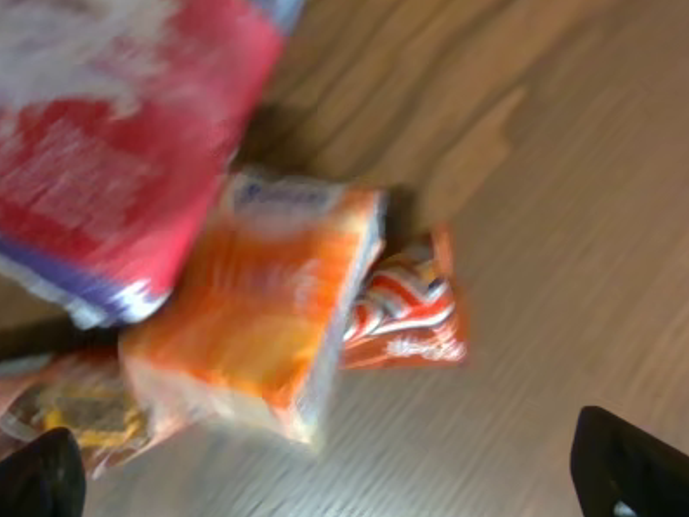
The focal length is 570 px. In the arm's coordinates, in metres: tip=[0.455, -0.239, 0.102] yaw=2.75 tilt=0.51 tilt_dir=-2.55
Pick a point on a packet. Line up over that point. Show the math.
Packet: at (231, 358)
Going straight down, the gripper lands at: (250, 394)
Error right in the image: about -0.004 m
Error up in the image: about 0.008 m
Image right, in the arm's axes = (cos(yaw), sin(yaw)) = (cos(2.75), sin(2.75)) = (-0.924, 0.382)
Image up, in the arm's axes = (-sin(yaw), cos(yaw)) = (-0.382, -0.924)
Move = error right * image right + error up * image up = -0.004 * (-0.924, 0.382) + 0.008 * (-0.382, -0.924) = (0.001, -0.009) m
Target = tip + move = (0.455, -0.239) + (0.001, -0.009) = (0.456, -0.248) m
Length of the move = sqrt(0.001^2 + (-0.009)^2) = 0.009 m
Lined up to begin with (within 0.02 m)? 0.009 < 0.02, so yes
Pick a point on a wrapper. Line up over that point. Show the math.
Wrapper: at (2, 401)
Going straight down, the gripper lands at: (250, 394)
Error right in the image: about -0.067 m
Error up in the image: about -0.008 m
Image right, in the arm's axes = (cos(yaw), sin(yaw)) = (cos(2.75), sin(2.75)) = (-0.924, 0.382)
Image up, in the arm's axes = (-sin(yaw), cos(yaw)) = (-0.382, -0.924)
Move = error right * image right + error up * image up = -0.067 * (-0.924, 0.382) + (-0.008) * (-0.382, -0.924) = (0.065, -0.018) m
Target = tip + move = (0.455, -0.239) + (0.065, -0.018) = (0.520, -0.257) m
Length of the move = sqrt(0.065^2 + (-0.018)^2) = 0.067 m
Lined up to begin with (within 0.02 m)? 0.067 >= 0.02, so no
